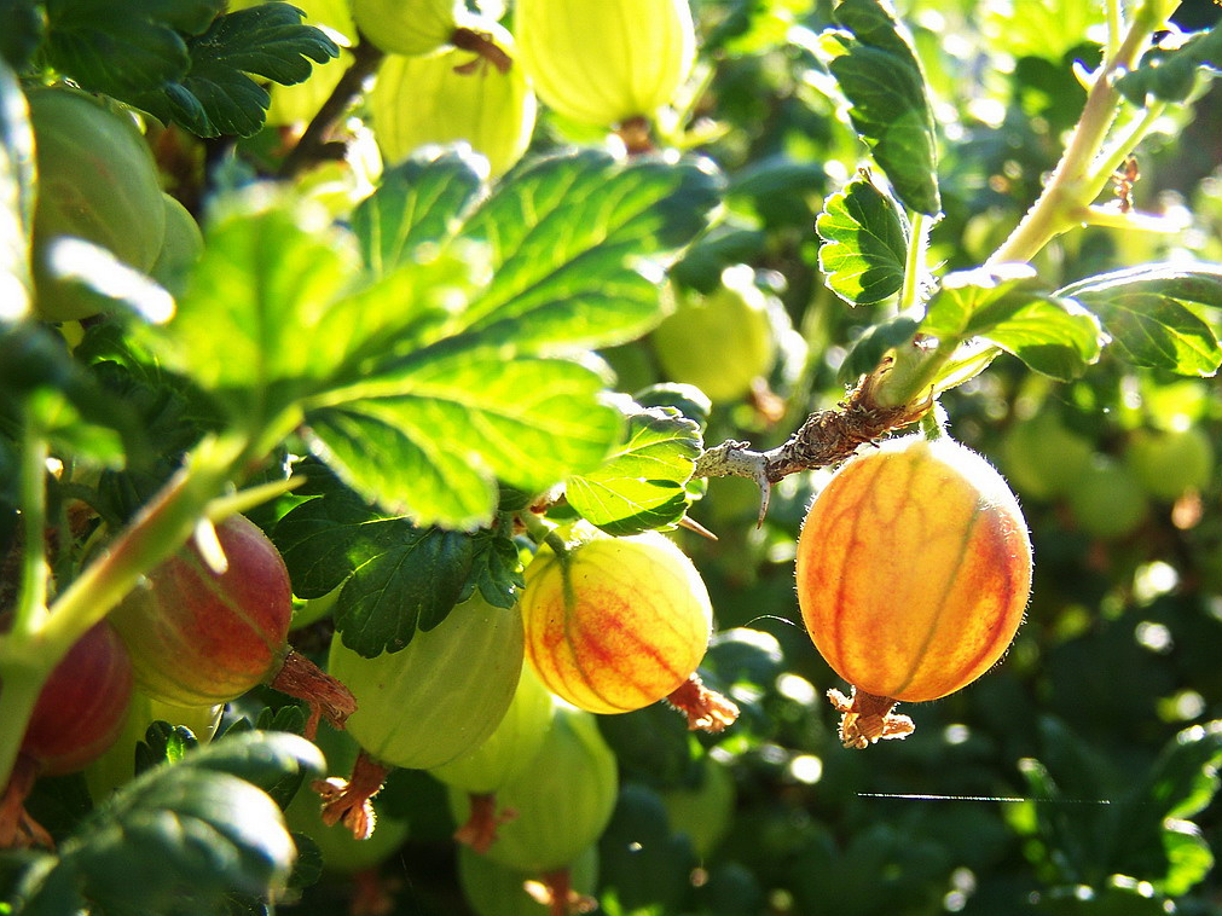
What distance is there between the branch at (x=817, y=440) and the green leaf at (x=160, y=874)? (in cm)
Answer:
6.6 cm
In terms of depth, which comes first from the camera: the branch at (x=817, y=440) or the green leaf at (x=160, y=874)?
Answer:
the green leaf
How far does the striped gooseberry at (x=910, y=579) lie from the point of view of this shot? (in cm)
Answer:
14.8 cm
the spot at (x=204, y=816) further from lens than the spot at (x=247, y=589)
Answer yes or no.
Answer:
no
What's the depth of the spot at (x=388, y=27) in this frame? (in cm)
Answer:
18.0 cm
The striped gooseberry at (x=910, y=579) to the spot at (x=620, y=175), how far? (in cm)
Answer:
4.2 cm
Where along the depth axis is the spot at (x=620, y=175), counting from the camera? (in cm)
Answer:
12.1 cm
